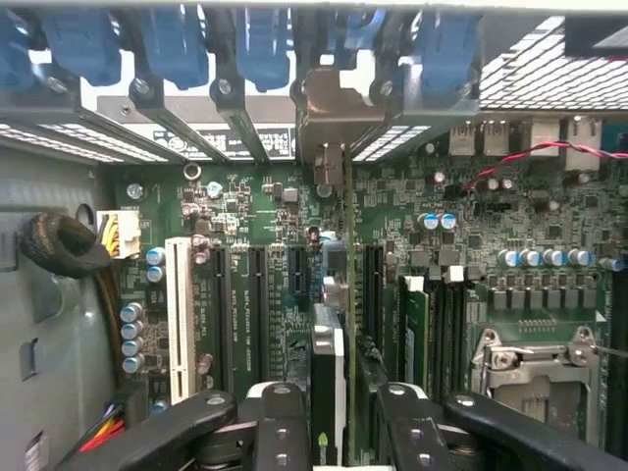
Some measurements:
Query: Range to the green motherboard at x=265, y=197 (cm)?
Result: 20.7
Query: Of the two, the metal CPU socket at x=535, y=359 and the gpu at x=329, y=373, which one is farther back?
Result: metal CPU socket
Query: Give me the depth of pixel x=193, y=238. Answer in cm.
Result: 20.0
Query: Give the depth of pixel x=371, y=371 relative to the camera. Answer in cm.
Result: 13.3
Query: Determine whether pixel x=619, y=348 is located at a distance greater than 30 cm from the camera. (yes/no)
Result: no
